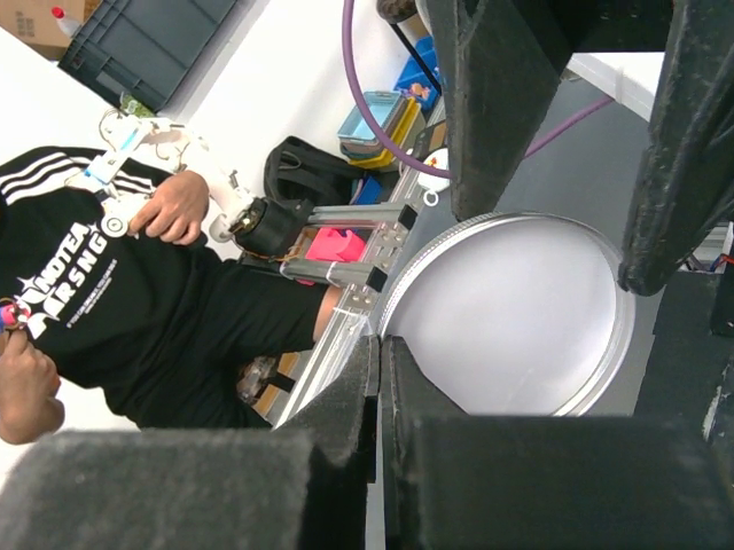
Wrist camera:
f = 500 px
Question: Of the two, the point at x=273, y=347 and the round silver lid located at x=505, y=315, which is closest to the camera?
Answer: round silver lid located at x=505, y=315

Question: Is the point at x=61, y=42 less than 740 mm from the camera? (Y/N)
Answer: N

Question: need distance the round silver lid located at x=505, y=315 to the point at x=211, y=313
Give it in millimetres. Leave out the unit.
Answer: 950

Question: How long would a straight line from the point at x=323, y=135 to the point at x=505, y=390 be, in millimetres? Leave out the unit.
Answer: 2270

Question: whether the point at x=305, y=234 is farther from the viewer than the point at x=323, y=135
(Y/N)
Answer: N

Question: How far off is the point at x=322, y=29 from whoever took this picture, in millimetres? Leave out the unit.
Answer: 2212

